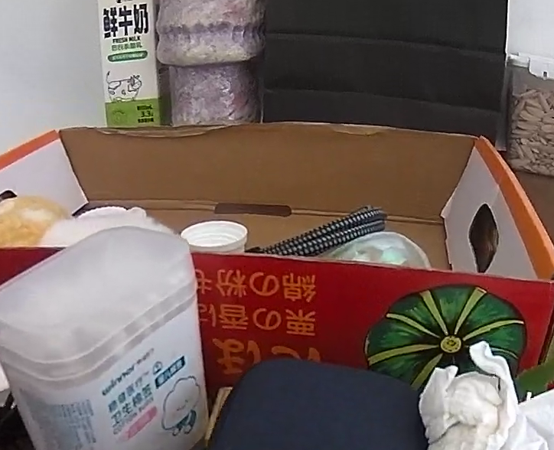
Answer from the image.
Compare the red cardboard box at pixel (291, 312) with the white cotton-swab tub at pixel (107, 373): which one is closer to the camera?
white cotton-swab tub
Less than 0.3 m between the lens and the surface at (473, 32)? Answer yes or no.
No.
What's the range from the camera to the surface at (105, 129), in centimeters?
44.2
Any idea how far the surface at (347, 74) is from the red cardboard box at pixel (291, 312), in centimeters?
45.2
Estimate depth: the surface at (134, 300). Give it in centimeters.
16.1
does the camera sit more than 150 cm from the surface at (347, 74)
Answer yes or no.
No.
